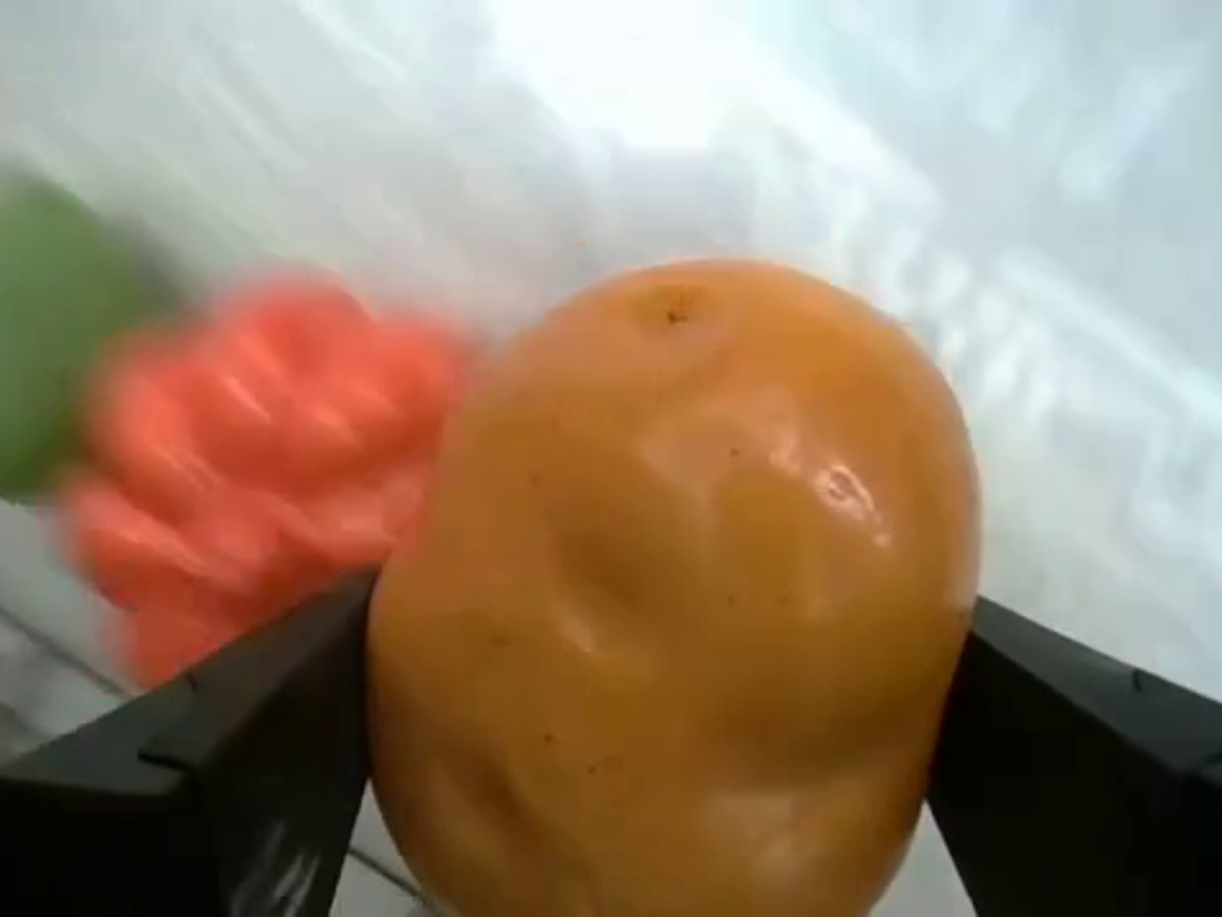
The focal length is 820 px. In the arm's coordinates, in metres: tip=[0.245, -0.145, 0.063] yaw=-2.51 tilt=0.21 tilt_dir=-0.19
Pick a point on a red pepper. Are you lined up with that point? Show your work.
Red pepper: pixel (240, 485)
Where the gripper would land: (633, 601)
Offset right in the image ≈ -0.065 m
Offset up in the image ≈ 0.009 m
Image right, in the arm's axes = (cos(yaw), sin(yaw)) = (cos(-2.51), sin(-2.51)) = (-0.807, -0.590)
Image up, in the arm's axes = (-sin(yaw), cos(yaw)) = (0.590, -0.807)
Move = offset right × image right + offset up × image up = -0.065 × (-0.807, -0.590) + 0.009 × (0.590, -0.807) = (0.058, 0.031) m
Target = tip + move = (0.245, -0.145) + (0.058, 0.031) = (0.303, -0.114) m
Length of the move = √(0.058² + 0.031²) = 0.066 m
Lined up (within 0.02 m)? 0.066 ≥ 0.02, so no
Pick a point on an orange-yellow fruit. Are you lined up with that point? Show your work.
Orange-yellow fruit: pixel (673, 587)
Where the gripper would land: (633, 601)
Offset right in the image ≈ 0.005 m
Offset up in the image ≈ 0.015 m
Image right, in the arm's axes = (cos(yaw), sin(yaw)) = (cos(-2.51), sin(-2.51)) = (-0.807, -0.590)
Image up, in the arm's axes = (-sin(yaw), cos(yaw)) = (0.590, -0.807)
Move = offset right × image right + offset up × image up = 0.005 × (-0.807, -0.590) + 0.015 × (0.590, -0.807) = (0.005, -0.015) m
Target = tip + move = (0.245, -0.145) + (0.005, -0.015) = (0.250, -0.160) m
Length of the move = √(0.005² + (-0.015)²) = 0.016 m
Lined up (within 0.02 m)? 0.016 < 0.02, so yes
